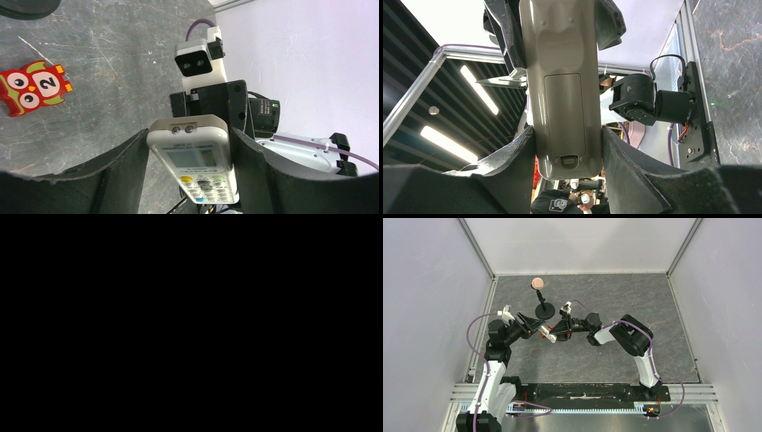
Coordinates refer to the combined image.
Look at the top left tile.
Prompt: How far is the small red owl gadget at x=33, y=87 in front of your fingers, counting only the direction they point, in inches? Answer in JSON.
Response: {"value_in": 3.0}

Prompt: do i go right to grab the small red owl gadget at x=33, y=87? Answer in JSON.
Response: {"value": false}

